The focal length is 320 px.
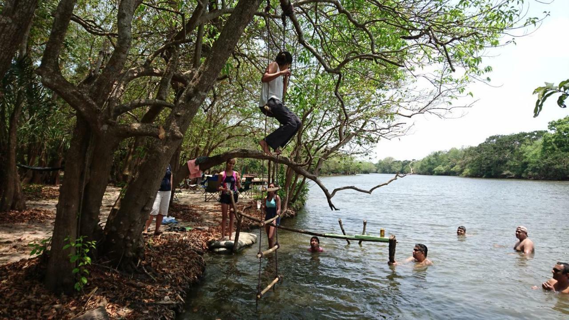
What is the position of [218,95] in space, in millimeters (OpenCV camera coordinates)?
(-2536, -2484, 12539)

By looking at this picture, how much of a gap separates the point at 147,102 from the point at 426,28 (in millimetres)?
5158

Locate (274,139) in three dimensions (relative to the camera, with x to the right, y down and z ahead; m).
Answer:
(-0.15, -0.30, 4.77)

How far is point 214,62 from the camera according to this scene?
4535 mm

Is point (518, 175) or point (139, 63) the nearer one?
point (139, 63)

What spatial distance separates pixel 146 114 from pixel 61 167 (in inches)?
64.7

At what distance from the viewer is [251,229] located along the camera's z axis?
1281 centimetres

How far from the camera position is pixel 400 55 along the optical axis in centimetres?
802

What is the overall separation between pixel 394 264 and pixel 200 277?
216 inches

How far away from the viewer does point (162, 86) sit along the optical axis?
557 centimetres

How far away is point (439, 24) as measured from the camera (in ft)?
20.4

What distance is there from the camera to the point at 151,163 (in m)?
4.62

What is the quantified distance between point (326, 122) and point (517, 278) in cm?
804

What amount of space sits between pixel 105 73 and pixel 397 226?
15.8m

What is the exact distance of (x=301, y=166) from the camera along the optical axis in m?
6.41

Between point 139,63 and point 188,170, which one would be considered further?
point 139,63

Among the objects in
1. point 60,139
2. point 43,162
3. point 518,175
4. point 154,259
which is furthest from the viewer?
point 518,175

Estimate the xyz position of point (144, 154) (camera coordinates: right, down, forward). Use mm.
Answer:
(-2442, -104, 5645)

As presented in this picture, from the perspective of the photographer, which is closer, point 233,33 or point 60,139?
point 233,33

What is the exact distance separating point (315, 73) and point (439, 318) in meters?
7.01

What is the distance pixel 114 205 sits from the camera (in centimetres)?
562

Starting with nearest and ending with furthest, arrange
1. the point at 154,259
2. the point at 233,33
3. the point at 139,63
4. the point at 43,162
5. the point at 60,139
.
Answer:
the point at 233,33 → the point at 154,259 → the point at 139,63 → the point at 60,139 → the point at 43,162

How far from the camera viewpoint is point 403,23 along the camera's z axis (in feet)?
22.4
